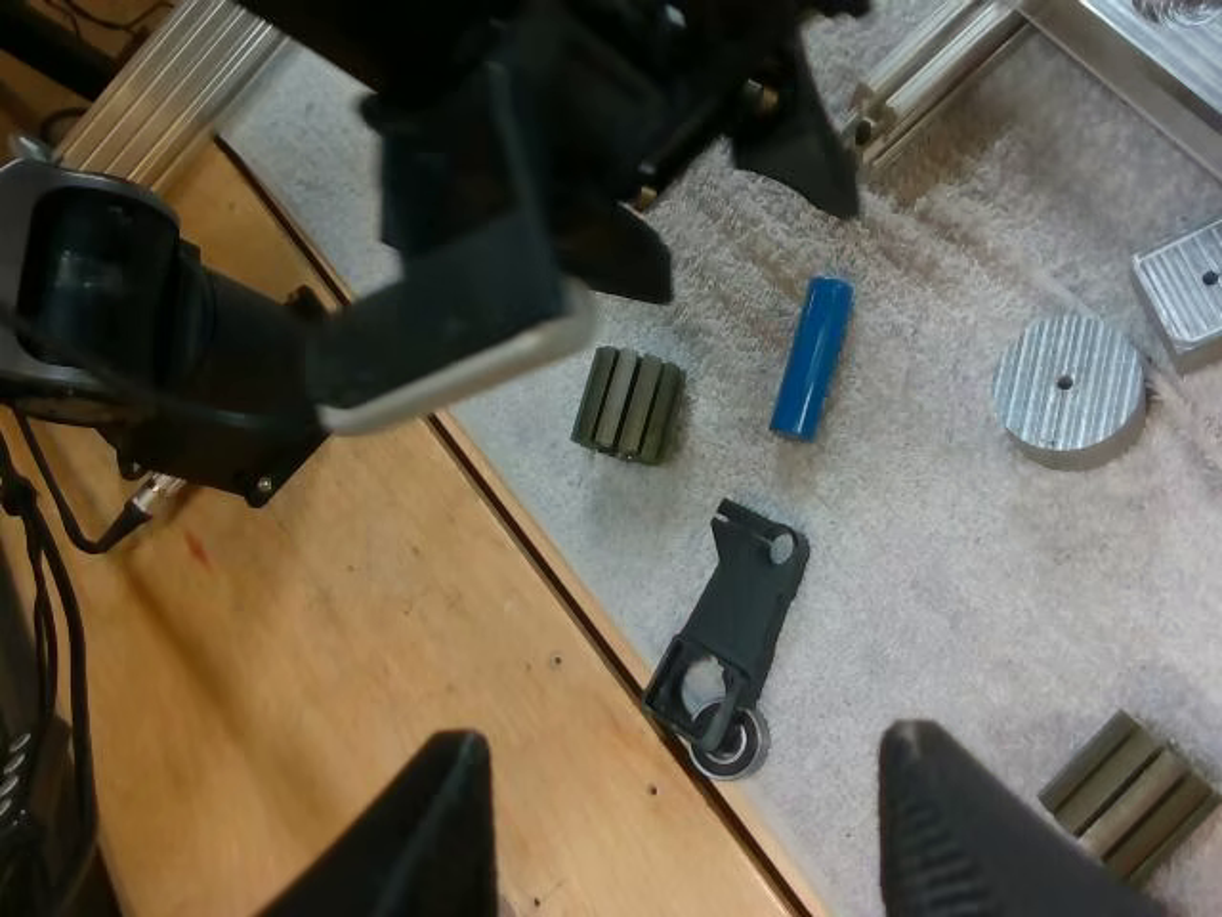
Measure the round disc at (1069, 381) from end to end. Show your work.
True size: about 5.4 cm
Edges: (1069, 316), (1069, 469)
Apparent size = 469 - 316 = 153 px
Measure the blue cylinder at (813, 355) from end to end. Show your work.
True size: about 6.5 cm
Edges: (790, 436), (836, 280)
Apparent size = sqrt((836 - 790)^2 + (436 - 280)^2) = 163 px
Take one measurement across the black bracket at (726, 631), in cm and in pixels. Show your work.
True size: about 9.2 cm
Edges: (684, 738), (770, 519)
Apparent size = sqrt((770 - 684)^2 + (738 - 519)^2) = 235 px
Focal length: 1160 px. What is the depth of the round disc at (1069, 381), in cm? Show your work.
Distance from the camera = focal length * true size / apparent size = 1160 * 5.4 / 153 = 40.9 cm
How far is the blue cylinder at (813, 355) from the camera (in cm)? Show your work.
Distance from the camera = focal length * true size / apparent size = 1160 * 6.5 / 163 = 46.3 cm
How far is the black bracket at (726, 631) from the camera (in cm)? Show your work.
Distance from the camera = focal length * true size / apparent size = 1160 * 9.2 / 235 = 45.4 cm
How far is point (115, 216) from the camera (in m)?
0.478
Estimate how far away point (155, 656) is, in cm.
60.8
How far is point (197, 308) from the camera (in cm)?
51.0
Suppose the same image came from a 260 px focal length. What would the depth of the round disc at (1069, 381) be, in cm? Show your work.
Distance from the camera = focal length * true size / apparent size = 260 * 5.4 / 153 = 9.2 cm
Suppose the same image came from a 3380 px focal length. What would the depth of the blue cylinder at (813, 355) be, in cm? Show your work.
Distance from the camera = focal length * true size / apparent size = 3380 * 6.5 / 163 = 134.8 cm
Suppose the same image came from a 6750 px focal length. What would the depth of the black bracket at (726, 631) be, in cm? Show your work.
Distance from the camera = focal length * true size / apparent size = 6750 * 9.2 / 235 = 264.3 cm
